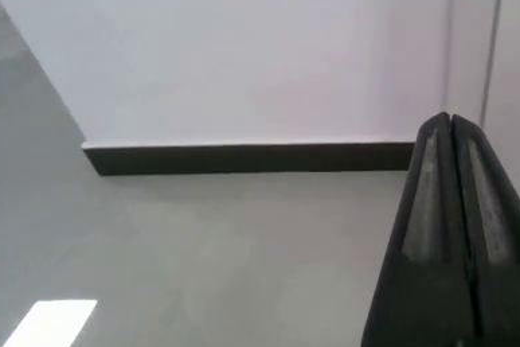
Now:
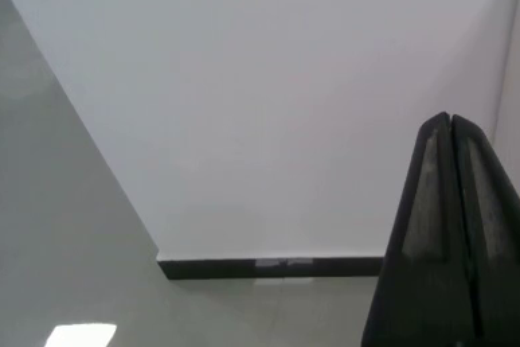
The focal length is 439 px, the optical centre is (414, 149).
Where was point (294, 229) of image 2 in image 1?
[240, 101]
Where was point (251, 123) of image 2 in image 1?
out of view
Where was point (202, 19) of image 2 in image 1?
out of view
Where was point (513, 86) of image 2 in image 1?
out of view
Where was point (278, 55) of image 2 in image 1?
out of view
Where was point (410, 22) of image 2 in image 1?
out of view
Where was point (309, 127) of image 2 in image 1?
out of view
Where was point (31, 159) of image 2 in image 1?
out of view
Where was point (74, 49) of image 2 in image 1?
out of view
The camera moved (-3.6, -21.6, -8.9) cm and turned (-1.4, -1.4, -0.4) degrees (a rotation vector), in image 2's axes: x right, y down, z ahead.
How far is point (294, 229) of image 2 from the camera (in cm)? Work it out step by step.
In image 1: (240, 101)
Lens distortion: small
With the camera's turn undone = (240, 101) rotated by (1.4, 1.4, 0.4) degrees = (252, 89)
Shift in y = 89 - 229 = -140 px
Pixels from centre = 89 - 149 = -60 px
Depth = (focal length * move down - pixels from centre * move ahead) / shift = (439 * (-21.6) - (-60) * (-8.9)) / (-140) = (-9482.4 - 534) / (-140) = -10016.4 / (-140) = 71.5 cm
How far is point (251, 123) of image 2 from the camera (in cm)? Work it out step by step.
In image 1: out of view, so can't triangulate
Depth: about 57.9 cm
